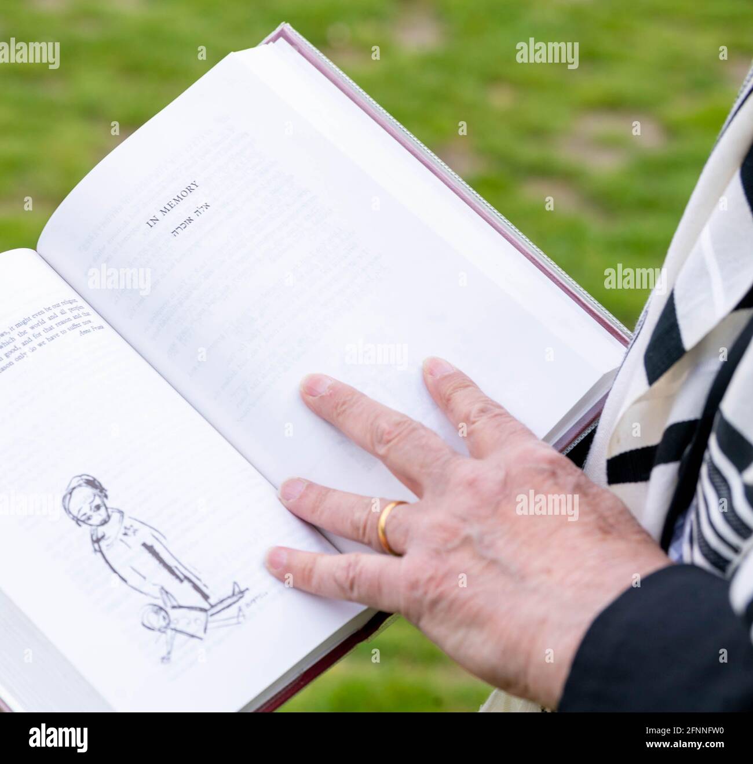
Input: What's the range from the camera to the book page located at (309, 275)?
Output: It's about 60.3 cm away.
Input: Where along the depth axis is the gold wedding ring located at (383, 526), counting from the camera?
Output: The camera is 56.5 cm from the gold wedding ring located at (383, 526).
Input: What is the distance between the camera and the surface at (81, 568)?
Output: It's 56.0 cm away.
Input: Give me the depth of the surface at (394, 358).
Output: About 59.9 cm.
Input: How far does the camera sit from the surface at (680, 455)?
Output: It's roughly 53.8 cm from the lens.
